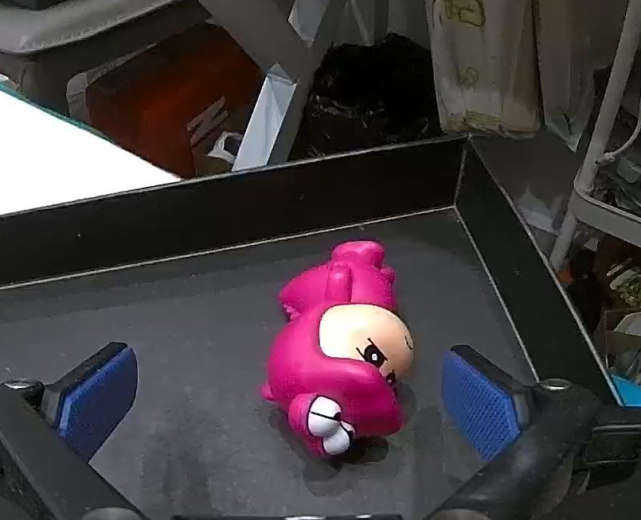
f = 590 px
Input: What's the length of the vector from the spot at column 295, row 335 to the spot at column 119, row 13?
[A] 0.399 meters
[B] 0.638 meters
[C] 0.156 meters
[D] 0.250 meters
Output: [A] 0.399 meters
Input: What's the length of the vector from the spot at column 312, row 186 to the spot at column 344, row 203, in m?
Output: 0.014 meters
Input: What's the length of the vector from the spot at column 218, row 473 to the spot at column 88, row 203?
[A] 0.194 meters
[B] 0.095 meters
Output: [B] 0.095 meters
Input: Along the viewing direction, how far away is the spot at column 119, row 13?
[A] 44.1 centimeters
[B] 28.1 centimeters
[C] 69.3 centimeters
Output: [A] 44.1 centimeters
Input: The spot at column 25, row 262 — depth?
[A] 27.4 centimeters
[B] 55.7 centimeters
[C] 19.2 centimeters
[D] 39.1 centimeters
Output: [C] 19.2 centimeters
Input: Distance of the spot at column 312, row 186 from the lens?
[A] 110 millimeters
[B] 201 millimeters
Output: [B] 201 millimeters
